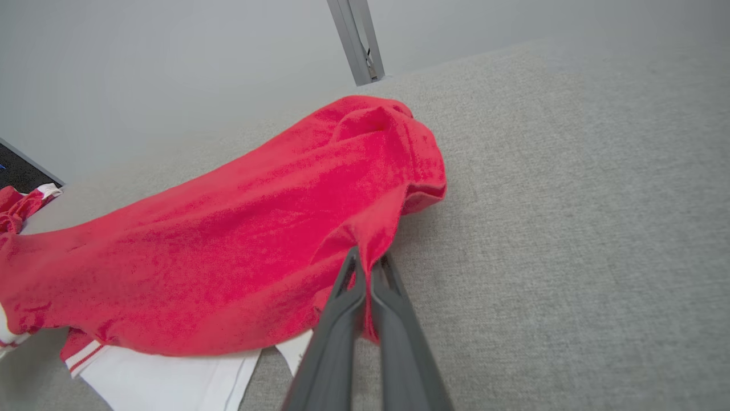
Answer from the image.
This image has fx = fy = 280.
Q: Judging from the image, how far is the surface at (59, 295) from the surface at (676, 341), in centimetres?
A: 33.7 cm.
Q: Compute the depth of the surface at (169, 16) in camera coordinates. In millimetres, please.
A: 524 mm.
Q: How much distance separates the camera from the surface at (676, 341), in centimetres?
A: 10.5 cm.
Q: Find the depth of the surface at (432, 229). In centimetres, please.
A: 17.1 cm.
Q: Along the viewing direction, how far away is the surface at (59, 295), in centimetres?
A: 18.0 cm.
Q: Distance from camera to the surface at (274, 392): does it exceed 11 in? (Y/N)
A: N.
